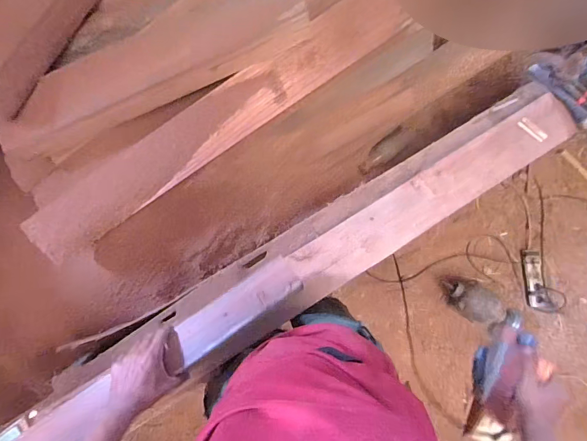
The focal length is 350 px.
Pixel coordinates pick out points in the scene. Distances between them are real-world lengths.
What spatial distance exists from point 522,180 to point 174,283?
171.5cm

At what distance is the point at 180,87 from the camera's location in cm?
73.3

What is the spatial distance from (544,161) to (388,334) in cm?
119.0

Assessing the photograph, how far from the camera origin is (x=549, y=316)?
175.1cm

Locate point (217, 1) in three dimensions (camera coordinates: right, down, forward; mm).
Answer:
(-147, -422, 683)

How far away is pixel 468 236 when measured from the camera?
1.71 m

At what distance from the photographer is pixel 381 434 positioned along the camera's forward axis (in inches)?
10.90

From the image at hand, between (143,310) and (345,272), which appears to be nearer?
(345,272)

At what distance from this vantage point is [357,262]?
2.808 feet

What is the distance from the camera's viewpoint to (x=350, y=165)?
42.57 inches

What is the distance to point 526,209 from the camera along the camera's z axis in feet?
5.81

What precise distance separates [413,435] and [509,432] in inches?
20.96

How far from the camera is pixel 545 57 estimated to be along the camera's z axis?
4.823 feet

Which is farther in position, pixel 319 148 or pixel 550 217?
pixel 550 217

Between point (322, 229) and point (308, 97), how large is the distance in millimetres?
321

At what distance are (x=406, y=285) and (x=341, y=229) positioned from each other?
37.51 inches

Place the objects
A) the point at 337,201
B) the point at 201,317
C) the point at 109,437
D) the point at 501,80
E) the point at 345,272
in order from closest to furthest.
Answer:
1. the point at 109,437
2. the point at 201,317
3. the point at 345,272
4. the point at 337,201
5. the point at 501,80

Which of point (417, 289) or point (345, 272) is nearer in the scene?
point (345, 272)

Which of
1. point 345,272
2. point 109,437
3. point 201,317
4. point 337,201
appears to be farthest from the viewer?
point 337,201

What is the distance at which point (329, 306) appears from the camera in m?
1.07

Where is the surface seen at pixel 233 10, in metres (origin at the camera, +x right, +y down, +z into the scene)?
(-0.115, -0.402, 0.677)

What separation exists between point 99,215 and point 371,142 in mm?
762

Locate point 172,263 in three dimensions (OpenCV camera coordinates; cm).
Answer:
(-33.5, 11.9, 97.7)
